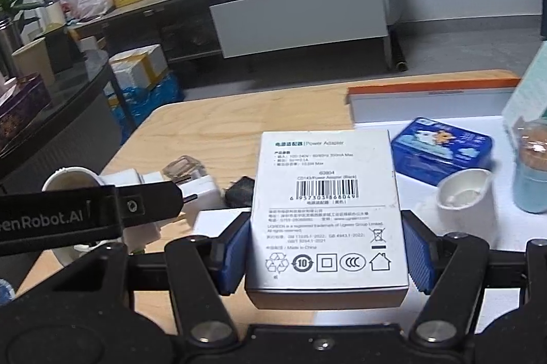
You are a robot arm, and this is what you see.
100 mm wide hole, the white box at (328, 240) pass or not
Yes

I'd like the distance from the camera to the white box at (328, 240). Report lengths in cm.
Around 12.5 cm

